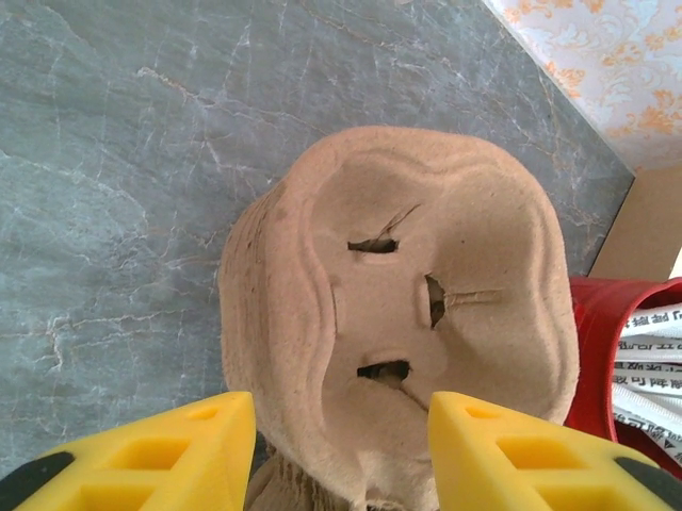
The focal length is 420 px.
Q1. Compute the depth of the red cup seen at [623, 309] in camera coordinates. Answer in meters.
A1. 0.160 meters.

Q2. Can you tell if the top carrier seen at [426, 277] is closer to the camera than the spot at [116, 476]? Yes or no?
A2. No.

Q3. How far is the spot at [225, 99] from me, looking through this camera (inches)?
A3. 8.0 inches.

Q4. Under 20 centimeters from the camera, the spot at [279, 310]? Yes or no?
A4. Yes.

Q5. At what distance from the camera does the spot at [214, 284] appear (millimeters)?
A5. 200 millimeters.

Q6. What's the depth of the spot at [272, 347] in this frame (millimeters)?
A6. 104 millimeters.

